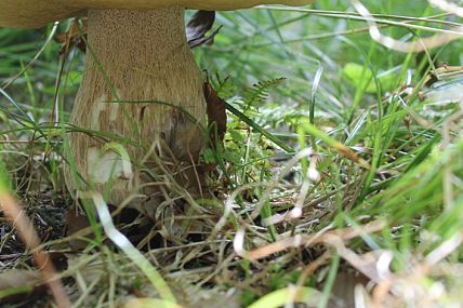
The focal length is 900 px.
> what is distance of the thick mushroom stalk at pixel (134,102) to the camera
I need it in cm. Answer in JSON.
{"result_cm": 38}
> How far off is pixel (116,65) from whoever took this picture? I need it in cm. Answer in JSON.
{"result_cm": 39}
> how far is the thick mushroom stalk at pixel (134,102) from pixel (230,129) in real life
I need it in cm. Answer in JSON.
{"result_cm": 5}
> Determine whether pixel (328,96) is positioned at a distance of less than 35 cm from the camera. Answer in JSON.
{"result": false}
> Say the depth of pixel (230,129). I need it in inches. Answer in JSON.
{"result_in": 16}
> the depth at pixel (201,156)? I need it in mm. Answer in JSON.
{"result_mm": 381}
